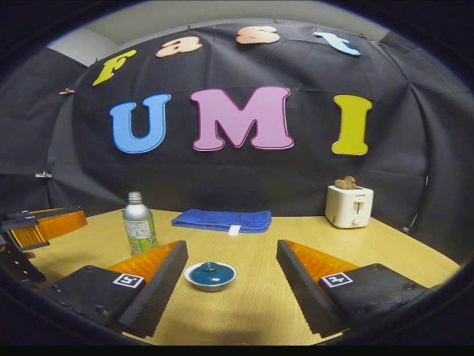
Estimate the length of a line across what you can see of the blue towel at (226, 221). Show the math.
Physical size ≈ 35.1 cm
Edge pixels: (172, 220), (270, 222)
Apparent size = √((270 - 172)² + (222 - 220)²) = 98 px
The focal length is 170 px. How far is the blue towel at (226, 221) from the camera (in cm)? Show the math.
Distance from the camera = focal length × physical size / apparent size = 170 × 35.1 / 98 = 60.9 cm
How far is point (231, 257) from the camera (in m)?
0.38
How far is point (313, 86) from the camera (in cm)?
44.5
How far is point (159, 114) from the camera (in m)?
0.57
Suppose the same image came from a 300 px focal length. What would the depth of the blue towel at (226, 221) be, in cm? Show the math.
Distance from the camera = focal length × physical size / apparent size = 300 × 35.1 / 98 = 107.4 cm
